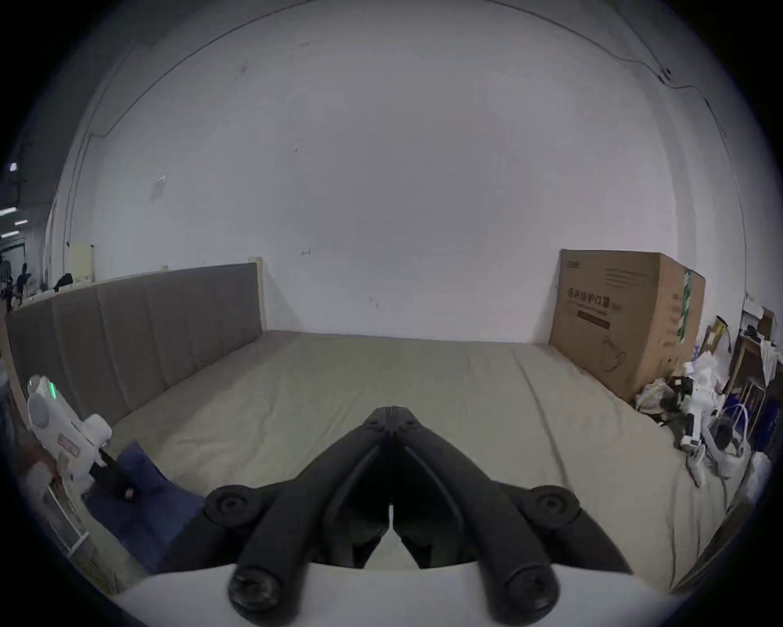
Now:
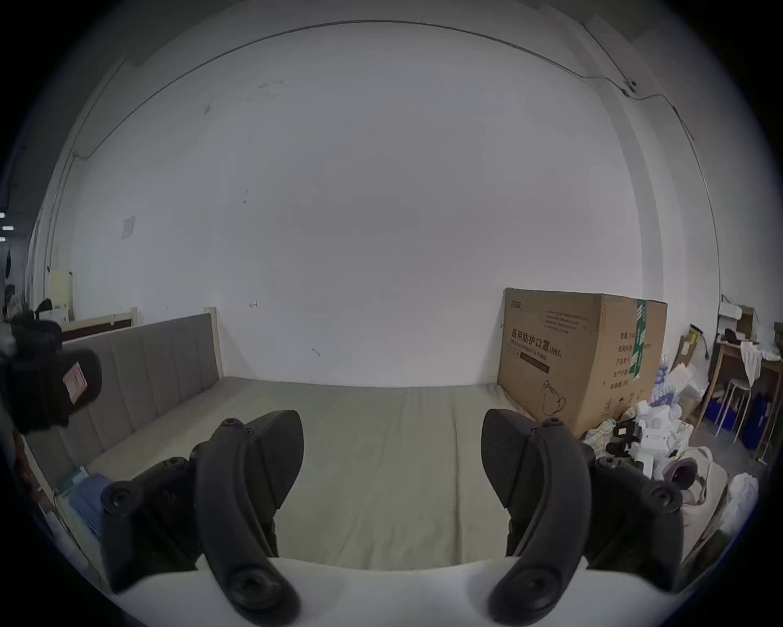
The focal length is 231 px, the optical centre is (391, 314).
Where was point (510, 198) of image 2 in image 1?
[565, 164]
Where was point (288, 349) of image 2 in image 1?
[343, 299]
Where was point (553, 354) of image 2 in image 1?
[614, 310]
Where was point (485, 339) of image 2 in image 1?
[541, 297]
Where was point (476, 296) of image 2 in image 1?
[535, 253]
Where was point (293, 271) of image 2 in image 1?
[352, 217]
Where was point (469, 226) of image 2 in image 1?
[529, 185]
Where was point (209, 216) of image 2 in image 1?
[254, 165]
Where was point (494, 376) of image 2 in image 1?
[547, 337]
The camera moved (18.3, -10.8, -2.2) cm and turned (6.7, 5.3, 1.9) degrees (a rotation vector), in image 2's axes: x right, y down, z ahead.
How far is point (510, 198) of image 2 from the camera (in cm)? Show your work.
Same point in image 1: (565, 164)
Lens distortion: too large to triangulate
Depth by eye ≈ 97.9 cm
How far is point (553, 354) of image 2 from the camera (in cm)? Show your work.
Same point in image 1: (614, 310)
Lens distortion: too large to triangulate
Depth by eye ≈ 68.1 cm
